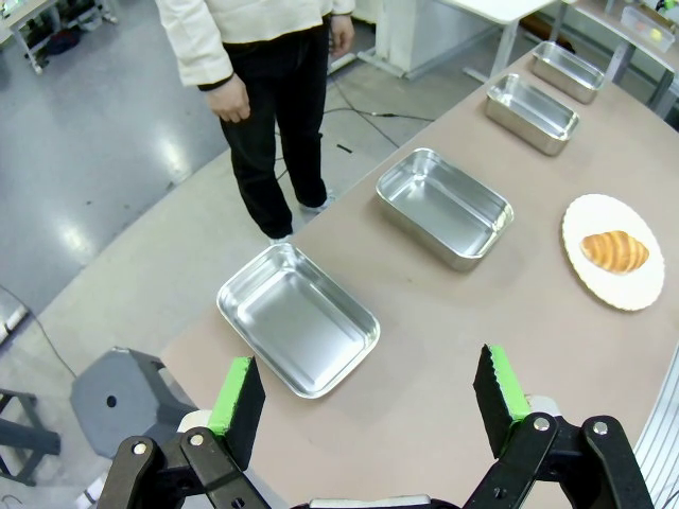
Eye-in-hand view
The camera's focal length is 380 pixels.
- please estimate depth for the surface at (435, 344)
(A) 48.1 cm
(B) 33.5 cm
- (A)
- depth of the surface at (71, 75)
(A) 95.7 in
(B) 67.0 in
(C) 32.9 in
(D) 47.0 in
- (A)
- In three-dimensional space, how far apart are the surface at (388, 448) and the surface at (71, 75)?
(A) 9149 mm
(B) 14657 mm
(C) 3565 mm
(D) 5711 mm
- (C)
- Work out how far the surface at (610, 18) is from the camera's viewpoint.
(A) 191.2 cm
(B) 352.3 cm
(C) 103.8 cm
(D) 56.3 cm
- (C)
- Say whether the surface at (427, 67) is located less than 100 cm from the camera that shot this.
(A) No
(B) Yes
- (A)
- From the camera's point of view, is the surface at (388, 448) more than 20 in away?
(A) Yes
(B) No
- (B)
